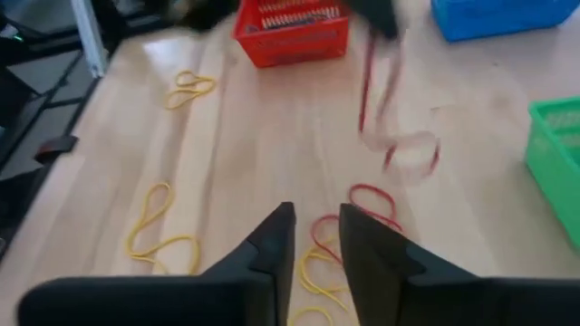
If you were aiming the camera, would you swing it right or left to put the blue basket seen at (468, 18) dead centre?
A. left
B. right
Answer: B
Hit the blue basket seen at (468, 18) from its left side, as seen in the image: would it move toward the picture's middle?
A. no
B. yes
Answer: A
